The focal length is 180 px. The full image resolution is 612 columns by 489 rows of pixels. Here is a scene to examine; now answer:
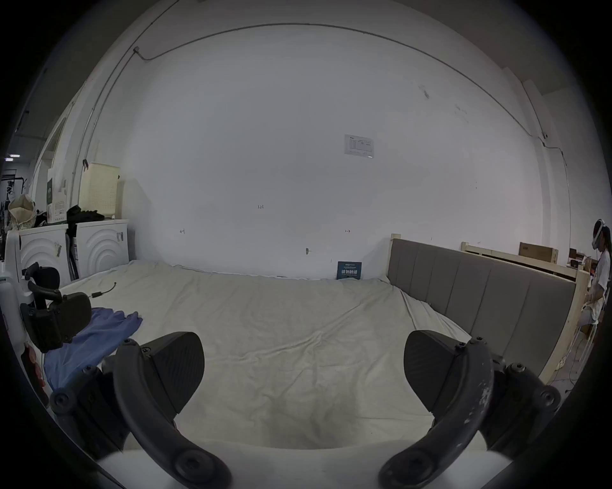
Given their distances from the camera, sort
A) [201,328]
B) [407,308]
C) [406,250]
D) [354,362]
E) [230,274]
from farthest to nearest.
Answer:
[230,274] > [406,250] > [407,308] > [201,328] > [354,362]

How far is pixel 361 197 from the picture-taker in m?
1.209

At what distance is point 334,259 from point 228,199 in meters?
0.867

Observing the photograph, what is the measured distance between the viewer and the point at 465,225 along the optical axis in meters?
1.250

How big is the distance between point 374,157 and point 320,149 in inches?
15.82

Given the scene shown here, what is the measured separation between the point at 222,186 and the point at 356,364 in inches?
51.25

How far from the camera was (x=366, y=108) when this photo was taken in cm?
111.6

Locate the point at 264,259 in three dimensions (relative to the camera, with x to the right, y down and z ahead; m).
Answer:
(-0.294, 0.099, 1.239)

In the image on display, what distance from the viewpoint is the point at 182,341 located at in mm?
64

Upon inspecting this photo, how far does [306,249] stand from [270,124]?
95.1 cm

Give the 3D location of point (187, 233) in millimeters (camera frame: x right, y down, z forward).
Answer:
(-917, -87, 1201)

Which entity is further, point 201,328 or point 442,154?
point 442,154

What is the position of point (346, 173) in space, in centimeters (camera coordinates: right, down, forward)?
(27.9, -50.5, 118.4)

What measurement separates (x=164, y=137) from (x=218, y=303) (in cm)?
154.3

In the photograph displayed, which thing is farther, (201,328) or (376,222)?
(376,222)

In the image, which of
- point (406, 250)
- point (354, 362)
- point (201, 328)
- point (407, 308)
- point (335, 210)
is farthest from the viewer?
point (335, 210)

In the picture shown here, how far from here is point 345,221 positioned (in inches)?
48.28

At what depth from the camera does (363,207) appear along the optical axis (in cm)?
121.7

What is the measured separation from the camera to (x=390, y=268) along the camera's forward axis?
3.729 ft

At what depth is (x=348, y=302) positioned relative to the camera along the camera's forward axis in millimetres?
798

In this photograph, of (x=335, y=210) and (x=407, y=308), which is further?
(x=335, y=210)

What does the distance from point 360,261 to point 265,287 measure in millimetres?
689

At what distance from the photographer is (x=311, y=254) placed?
124.6cm
